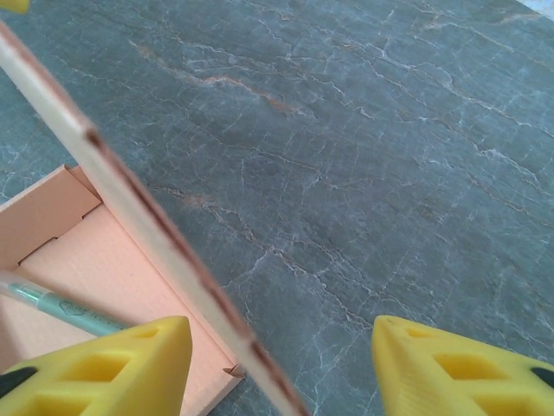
Q1. Would you agree or disagree with calling it a mistake to say the slim green pen near (18, 288) is left of the gripper from the camera's view?
A1. disagree

Q2. If this photo were cropped to just its right half, would most of the box near (85, 233) survive the crop?
A2. no

